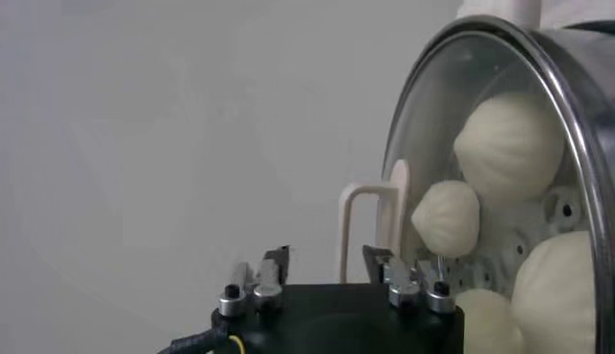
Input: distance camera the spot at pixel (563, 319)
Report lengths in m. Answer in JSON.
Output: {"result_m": 0.145}
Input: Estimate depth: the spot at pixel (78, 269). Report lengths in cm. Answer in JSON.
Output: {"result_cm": 53.0}
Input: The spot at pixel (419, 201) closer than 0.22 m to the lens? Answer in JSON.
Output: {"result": false}
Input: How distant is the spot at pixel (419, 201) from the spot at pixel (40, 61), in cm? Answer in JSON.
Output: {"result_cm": 61.2}
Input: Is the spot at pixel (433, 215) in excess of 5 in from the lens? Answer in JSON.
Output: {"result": true}
